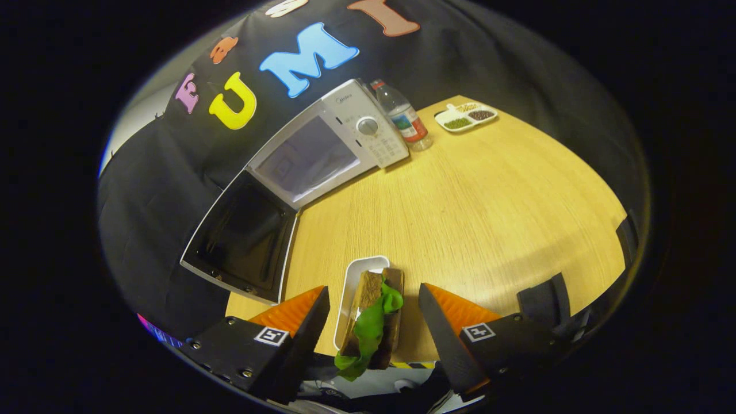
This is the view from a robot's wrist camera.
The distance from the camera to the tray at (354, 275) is eleven inches.
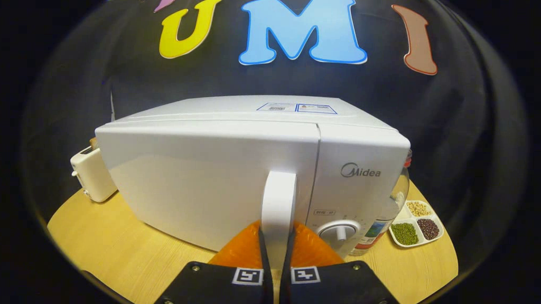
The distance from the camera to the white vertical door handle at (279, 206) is four inches.
